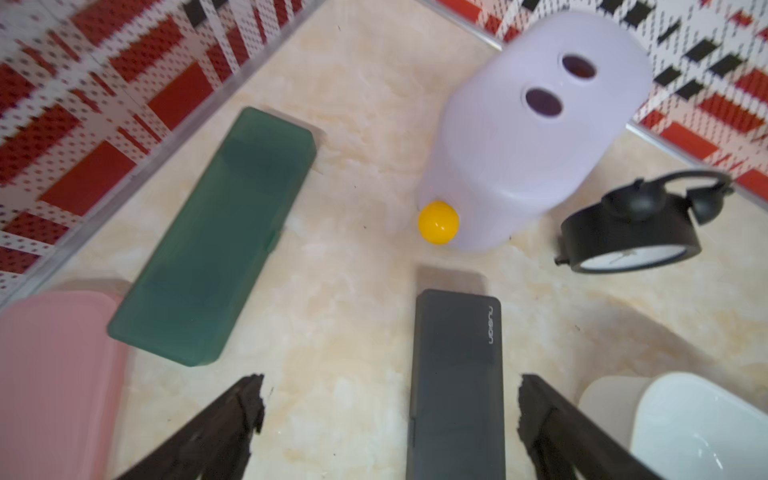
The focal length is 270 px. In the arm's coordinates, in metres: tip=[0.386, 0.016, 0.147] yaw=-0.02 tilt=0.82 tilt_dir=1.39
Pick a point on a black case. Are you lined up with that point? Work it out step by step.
Black case: at (457, 379)
Going straight down, the gripper lands at: (360, 360)
Gap right in the picture ~ 0.072 m
Gap up in the picture ~ -0.012 m
Picture right, in the arm's axes = (cos(yaw), sin(yaw)) = (cos(-0.02), sin(-0.02)) = (1.000, -0.020)
Picture up, in the arm's axes = (-sin(yaw), cos(yaw)) = (0.020, 1.000)
Move = gap right * picture right + gap up * picture up = 0.072 * (1.000, -0.020) + (-0.012) * (0.020, 1.000) = (0.072, -0.013) m
New position = tip + move = (0.386, 0.016) + (0.072, -0.013) = (0.458, 0.003) m
Distance to move = sqrt(0.072**2 + (-0.013)**2) = 0.073 m
Lined up (within 0.02 m)? 0.073 >= 0.02, so no
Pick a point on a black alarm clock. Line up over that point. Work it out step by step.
Black alarm clock: at (636, 232)
Going straight down, the gripper lands at: (360, 360)
Gap right in the picture ~ 0.197 m
Gap up in the picture ~ 0.085 m
Picture right, in the arm's axes = (cos(yaw), sin(yaw)) = (cos(-0.02), sin(-0.02)) = (1.000, -0.020)
Picture up, in the arm's axes = (-sin(yaw), cos(yaw)) = (0.020, 1.000)
Move = gap right * picture right + gap up * picture up = 0.197 * (1.000, -0.020) + 0.085 * (0.020, 1.000) = (0.199, 0.081) m
New position = tip + move = (0.386, 0.016) + (0.199, 0.081) = (0.585, 0.097) m
Distance to move = sqrt(0.199**2 + 0.081**2) = 0.215 m
Lined up to begin with (within 0.02 m)? 0.215 >= 0.02, so no
